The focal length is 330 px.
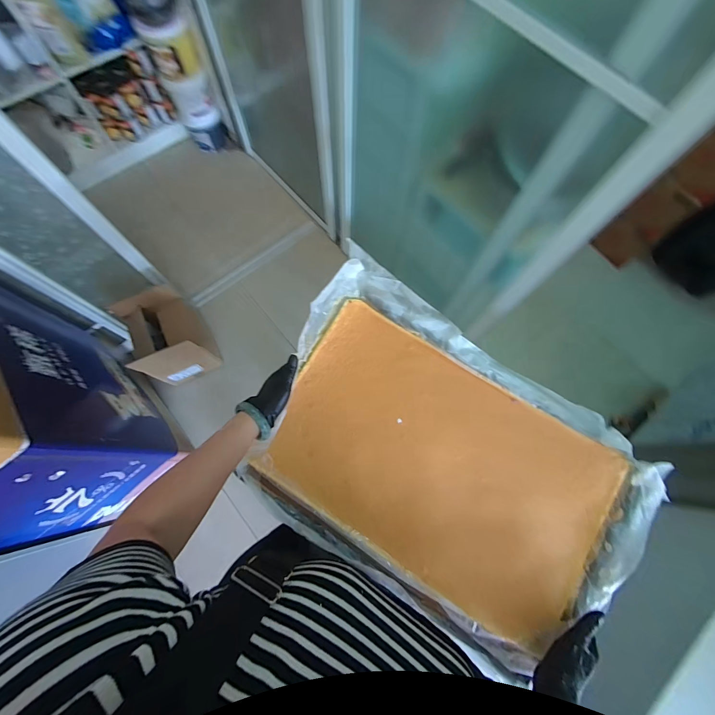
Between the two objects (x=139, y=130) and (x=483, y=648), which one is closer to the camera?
(x=483, y=648)

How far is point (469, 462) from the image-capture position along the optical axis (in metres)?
0.565

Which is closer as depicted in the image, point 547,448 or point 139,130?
point 547,448

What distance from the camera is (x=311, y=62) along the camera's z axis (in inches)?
39.55

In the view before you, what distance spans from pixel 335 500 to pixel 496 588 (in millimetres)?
288

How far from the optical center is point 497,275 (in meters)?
0.979

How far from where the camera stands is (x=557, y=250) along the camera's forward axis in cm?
76.4

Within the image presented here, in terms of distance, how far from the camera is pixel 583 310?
5.057 ft

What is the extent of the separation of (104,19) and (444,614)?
2.464 meters

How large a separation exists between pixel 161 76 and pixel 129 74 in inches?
7.02

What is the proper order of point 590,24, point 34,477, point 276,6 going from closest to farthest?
1. point 590,24
2. point 34,477
3. point 276,6

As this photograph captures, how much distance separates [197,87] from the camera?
5.453ft

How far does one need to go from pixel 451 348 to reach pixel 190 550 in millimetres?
1228

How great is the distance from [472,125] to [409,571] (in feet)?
3.191

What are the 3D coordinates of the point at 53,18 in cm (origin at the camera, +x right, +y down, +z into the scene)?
(-126.9, -141.4, 136.1)

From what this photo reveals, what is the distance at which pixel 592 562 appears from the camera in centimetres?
52.1

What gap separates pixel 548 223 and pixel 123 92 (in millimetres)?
2229

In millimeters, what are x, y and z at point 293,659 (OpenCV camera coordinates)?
(-38, 181, 196)

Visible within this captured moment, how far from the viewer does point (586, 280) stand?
152.1 centimetres

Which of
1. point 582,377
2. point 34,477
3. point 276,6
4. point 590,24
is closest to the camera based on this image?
point 590,24

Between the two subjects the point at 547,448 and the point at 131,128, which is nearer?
the point at 547,448

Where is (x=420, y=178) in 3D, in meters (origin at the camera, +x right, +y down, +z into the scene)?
(0.197, -0.558, 1.013)

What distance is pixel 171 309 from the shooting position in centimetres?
133.2
